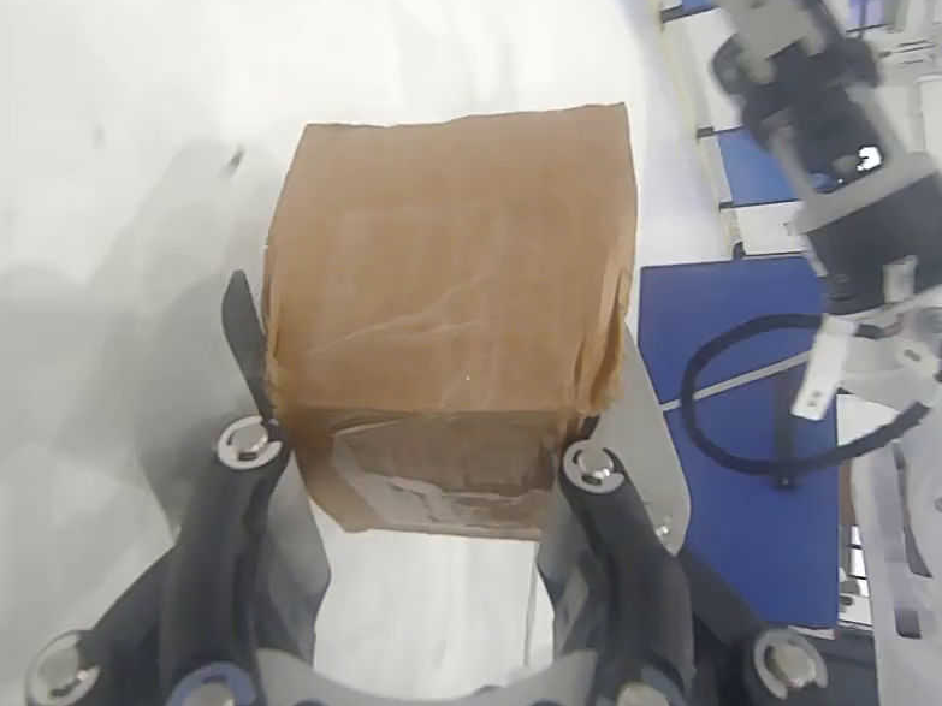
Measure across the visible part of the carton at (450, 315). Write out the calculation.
Real size: about 7.1 cm
Edge pixels: (263, 305), (626, 325)
Size in pixels = sqrt((626 - 263)^2 + (325 - 305)^2) = 364 px
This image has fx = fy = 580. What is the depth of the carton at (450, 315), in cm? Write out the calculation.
Depth = focal length * real size / size in pixels = 580 * 7.1 / 364 = 11.3 cm
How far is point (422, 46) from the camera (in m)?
0.275
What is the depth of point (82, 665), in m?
0.068
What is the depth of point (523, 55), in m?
0.378
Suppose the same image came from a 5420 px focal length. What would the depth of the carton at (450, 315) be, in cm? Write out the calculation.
Depth = focal length * real size / size in pixels = 5420 * 7.1 / 364 = 105.7 cm
